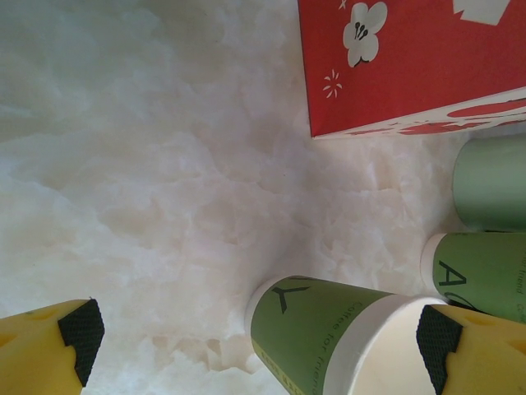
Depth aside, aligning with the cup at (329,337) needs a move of 3.2 cm to the right and 5.0 cm down.
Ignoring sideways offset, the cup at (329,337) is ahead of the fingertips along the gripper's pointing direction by 3.7 cm.
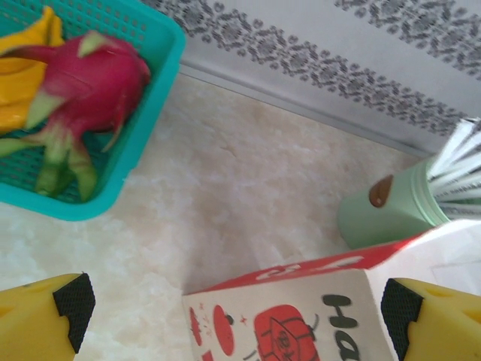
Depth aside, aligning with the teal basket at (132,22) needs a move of 12.6 cm to the left and 9.1 cm up.
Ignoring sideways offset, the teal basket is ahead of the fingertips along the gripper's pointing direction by 32.7 cm.
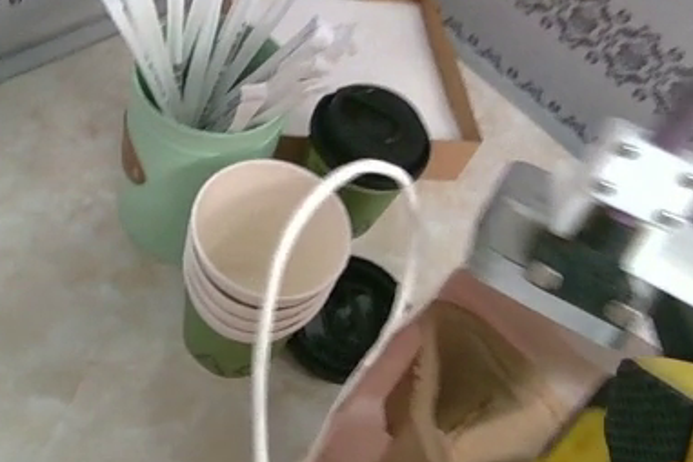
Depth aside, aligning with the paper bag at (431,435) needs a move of 4.6 cm to the right and 11.3 cm down.
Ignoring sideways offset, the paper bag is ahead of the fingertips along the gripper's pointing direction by 9.0 cm.
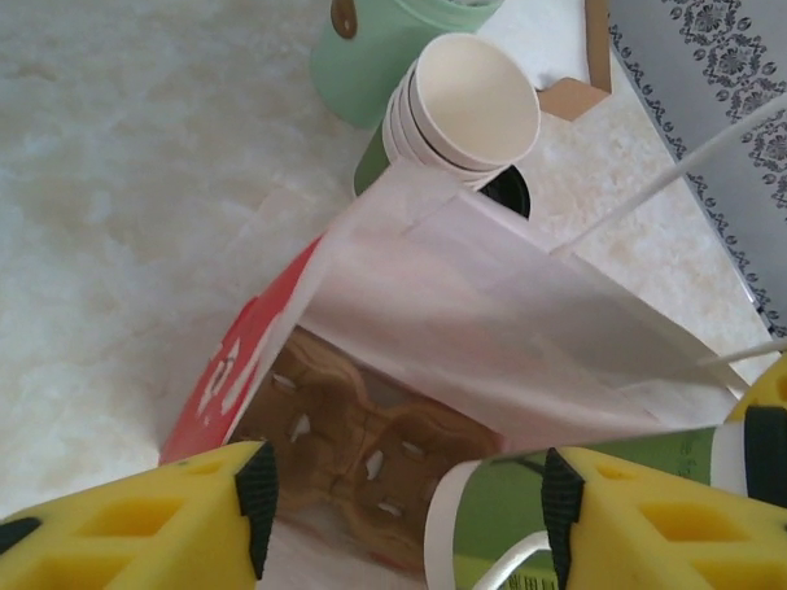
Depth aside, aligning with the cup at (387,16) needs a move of 1.6 cm to the left and 8.3 cm up.
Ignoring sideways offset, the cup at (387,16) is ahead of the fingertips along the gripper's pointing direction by 31.2 cm.
